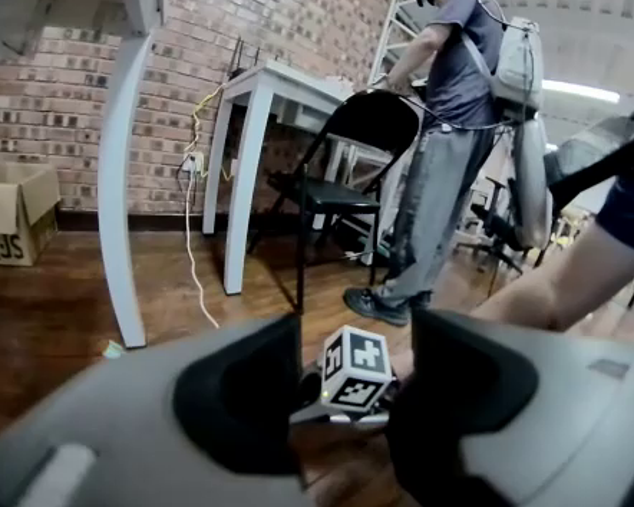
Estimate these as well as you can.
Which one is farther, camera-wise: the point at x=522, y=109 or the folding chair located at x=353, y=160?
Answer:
the folding chair located at x=353, y=160
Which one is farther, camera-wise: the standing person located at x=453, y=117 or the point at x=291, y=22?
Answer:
the point at x=291, y=22
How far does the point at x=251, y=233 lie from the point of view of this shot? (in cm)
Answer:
121.9 cm
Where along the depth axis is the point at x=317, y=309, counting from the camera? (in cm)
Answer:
79.4 cm
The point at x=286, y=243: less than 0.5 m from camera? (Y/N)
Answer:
N
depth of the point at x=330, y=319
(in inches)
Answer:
29.9 in
